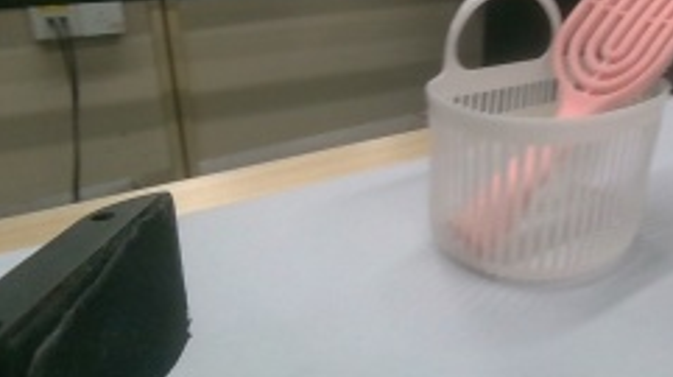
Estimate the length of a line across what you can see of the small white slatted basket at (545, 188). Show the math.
Real span ≈ 11.5 cm
Opposite edges: (428, 111), (649, 160)
Span in the image = √((649 − 428)² + (160 − 111)²) = 226 px
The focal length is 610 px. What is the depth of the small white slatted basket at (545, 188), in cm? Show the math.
Distance from the camera = focal length × real span ÷ span in the image = 610 × 11.5 ÷ 226 = 31.0 cm
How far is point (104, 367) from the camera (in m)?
0.070
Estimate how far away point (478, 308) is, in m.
0.296
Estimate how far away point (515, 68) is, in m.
0.357
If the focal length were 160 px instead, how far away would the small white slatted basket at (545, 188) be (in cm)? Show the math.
Distance from the camera = focal length × real span ÷ span in the image = 160 × 11.5 ÷ 226 = 8.1 cm
